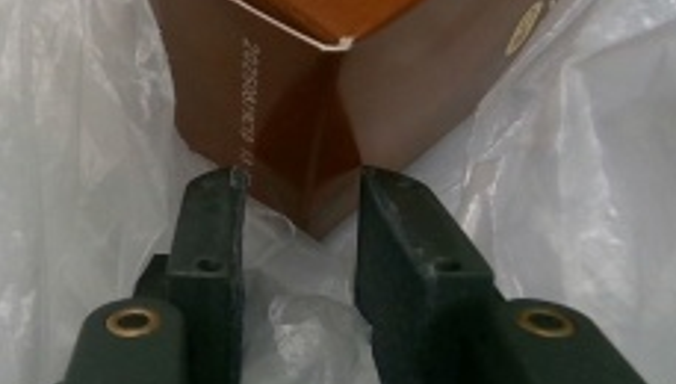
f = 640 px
(1) camera to the surface at [423, 305] longer than camera to the surface at [128, 96]?
Solution: no
(2) Please tell me the depth of the surface at [668, 211] as seen from the camera. I need it in centimeters.
Solution: 12.3 cm
(3) Is the distance from the camera to the surface at [553, 36] greater than the distance to the surface at [624, 240]?
Solution: yes
